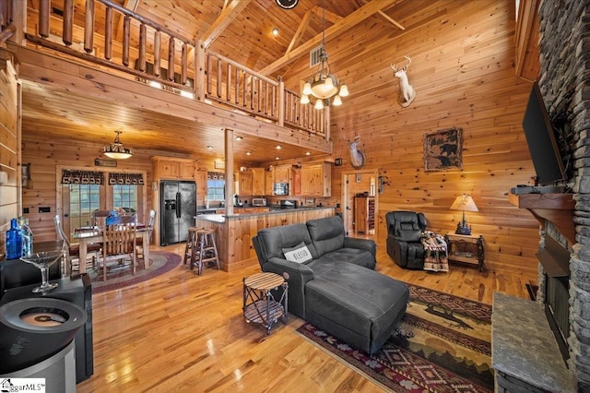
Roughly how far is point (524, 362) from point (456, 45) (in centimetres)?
554

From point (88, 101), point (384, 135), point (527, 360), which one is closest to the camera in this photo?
point (527, 360)

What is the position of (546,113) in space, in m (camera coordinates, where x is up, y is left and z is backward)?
(0.63, -1.89, -1.70)

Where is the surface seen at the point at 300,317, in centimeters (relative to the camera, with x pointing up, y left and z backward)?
(-137, -6, -255)

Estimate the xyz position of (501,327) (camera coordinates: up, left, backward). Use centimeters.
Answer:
(-107, -169, -186)

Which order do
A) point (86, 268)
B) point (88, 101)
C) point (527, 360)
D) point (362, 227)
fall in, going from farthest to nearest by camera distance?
1. point (362, 227)
2. point (86, 268)
3. point (88, 101)
4. point (527, 360)

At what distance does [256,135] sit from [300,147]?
5.00ft

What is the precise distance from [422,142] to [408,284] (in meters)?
3.18

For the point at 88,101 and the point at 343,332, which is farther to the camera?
the point at 88,101

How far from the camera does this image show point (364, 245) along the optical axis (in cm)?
382

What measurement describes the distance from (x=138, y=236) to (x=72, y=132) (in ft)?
8.41

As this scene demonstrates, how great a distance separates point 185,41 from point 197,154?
154 inches

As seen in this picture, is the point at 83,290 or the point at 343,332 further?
the point at 343,332

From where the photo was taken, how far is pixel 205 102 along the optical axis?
3719 millimetres

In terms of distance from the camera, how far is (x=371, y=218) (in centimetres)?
798

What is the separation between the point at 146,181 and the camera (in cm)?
622

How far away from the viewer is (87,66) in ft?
8.69

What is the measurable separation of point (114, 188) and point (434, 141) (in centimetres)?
778

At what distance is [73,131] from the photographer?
4453mm

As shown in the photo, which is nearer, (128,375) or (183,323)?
(128,375)

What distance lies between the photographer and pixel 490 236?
4.29 meters

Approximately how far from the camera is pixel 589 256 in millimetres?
1313

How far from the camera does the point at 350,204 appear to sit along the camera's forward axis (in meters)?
7.56
